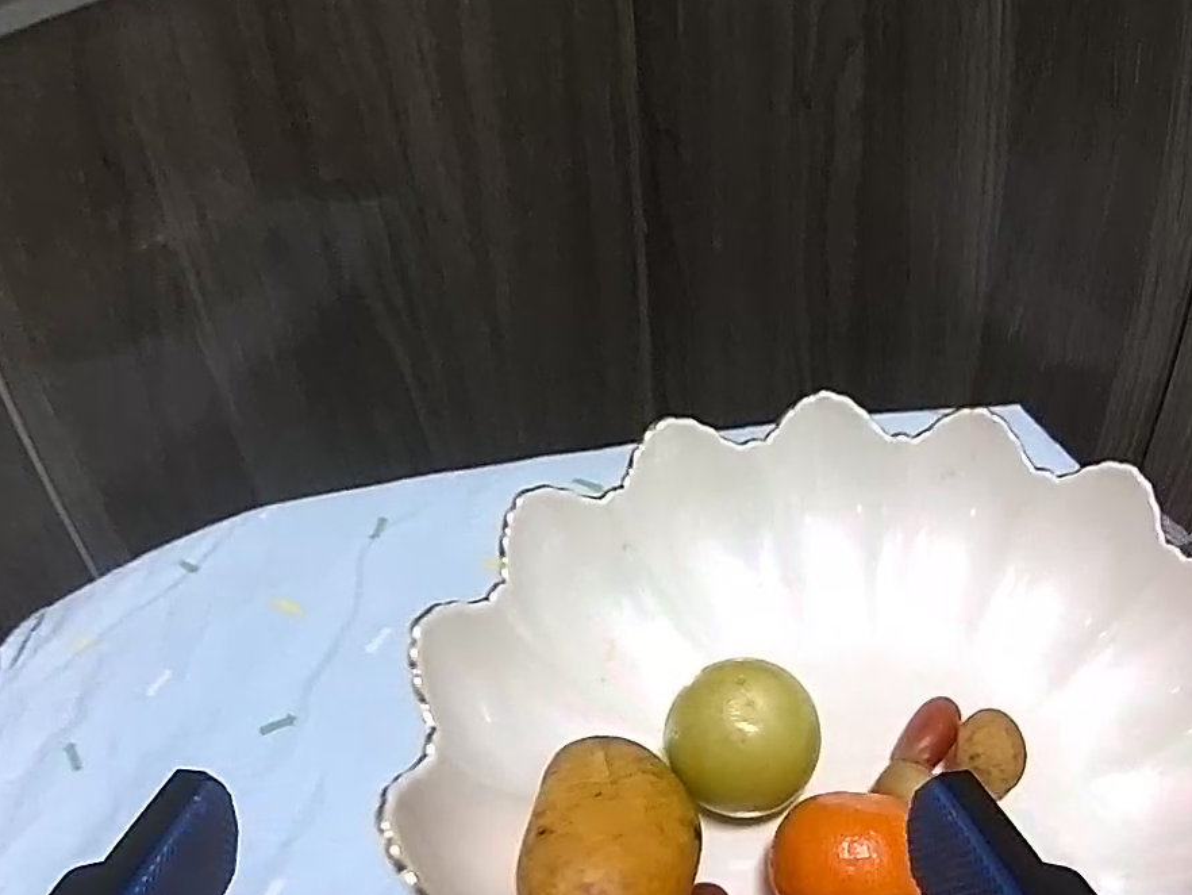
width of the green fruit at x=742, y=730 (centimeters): 4.5
